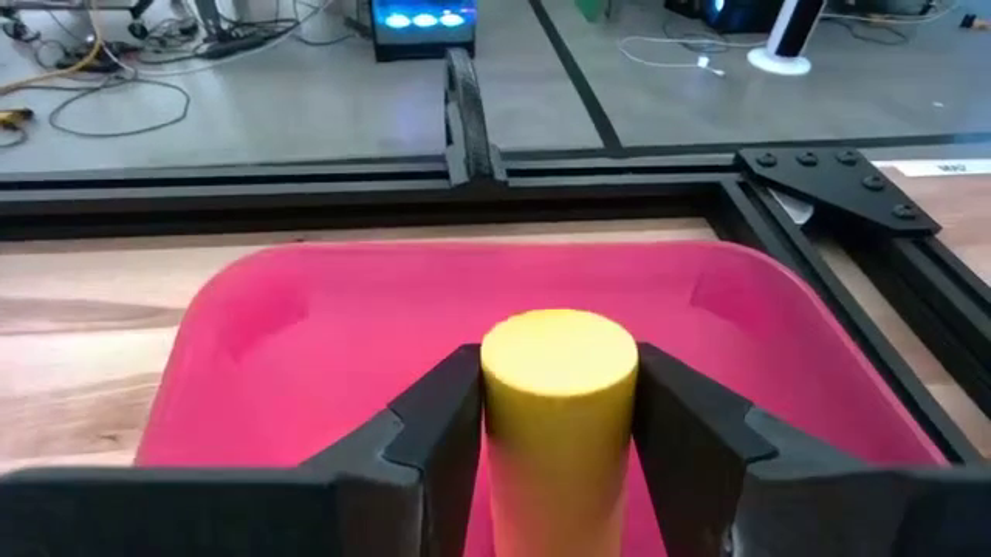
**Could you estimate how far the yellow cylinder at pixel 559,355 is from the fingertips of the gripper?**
1.9 cm

